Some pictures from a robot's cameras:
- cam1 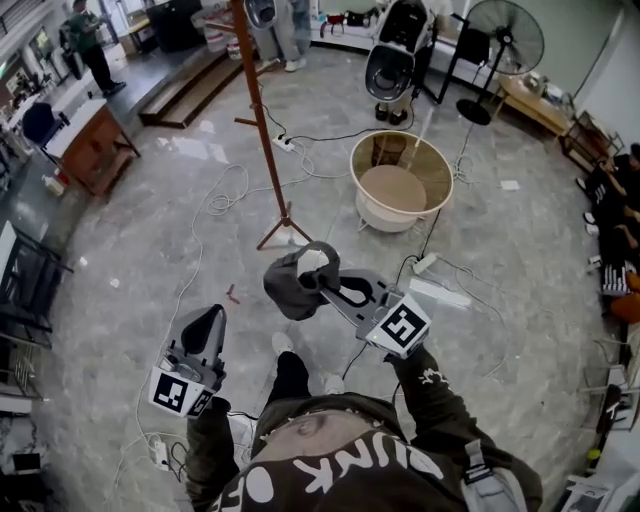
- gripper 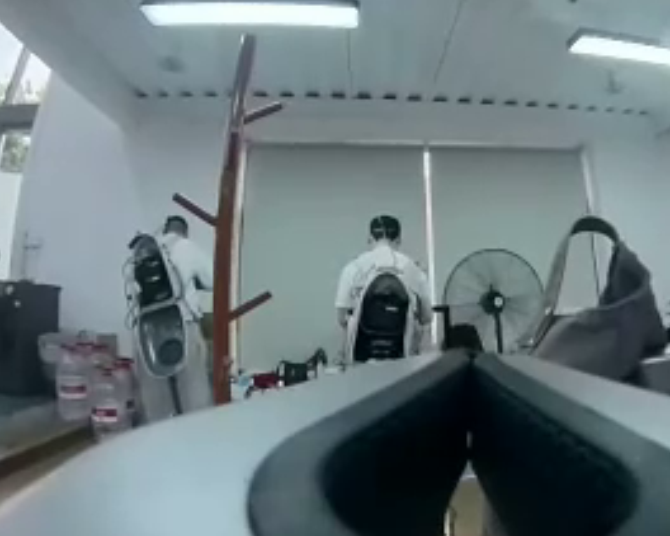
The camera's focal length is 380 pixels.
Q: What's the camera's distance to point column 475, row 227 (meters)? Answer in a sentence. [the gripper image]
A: In camera coordinates, point column 475, row 227 has a depth of 3.53 meters.
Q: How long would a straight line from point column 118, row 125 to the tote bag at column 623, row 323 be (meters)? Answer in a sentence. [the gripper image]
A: Measured point to point, point column 118, row 125 and the tote bag at column 623, row 323 are 4.38 meters apart.
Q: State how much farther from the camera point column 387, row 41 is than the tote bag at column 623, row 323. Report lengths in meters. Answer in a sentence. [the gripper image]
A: Depth-wise, point column 387, row 41 exceeds the tote bag at column 623, row 323 by 2.27 meters.
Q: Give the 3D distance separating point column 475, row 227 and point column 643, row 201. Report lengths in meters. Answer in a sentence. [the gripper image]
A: Going straight from point column 475, row 227 to point column 643, row 201 covers 1.95 meters.
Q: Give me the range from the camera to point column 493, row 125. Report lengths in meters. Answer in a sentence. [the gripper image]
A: The camera is separated from point column 493, row 125 by 3.39 meters.
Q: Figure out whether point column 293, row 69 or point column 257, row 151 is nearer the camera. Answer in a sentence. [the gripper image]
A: Of point column 257, row 151 and point column 293, row 69, the shallower in depth is point column 293, row 69.
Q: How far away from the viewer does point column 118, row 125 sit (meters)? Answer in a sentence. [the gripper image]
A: The camera sees point column 118, row 125 at a depth of 3.63 meters.
